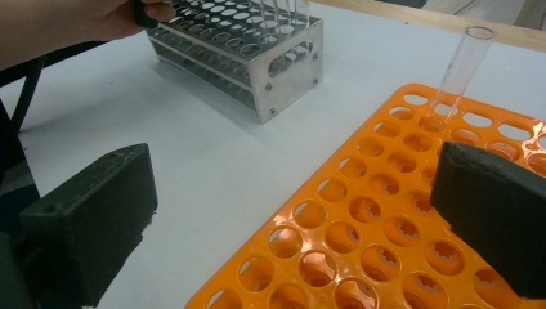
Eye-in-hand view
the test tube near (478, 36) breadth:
0.6 inches.
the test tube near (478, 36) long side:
2.8 inches.
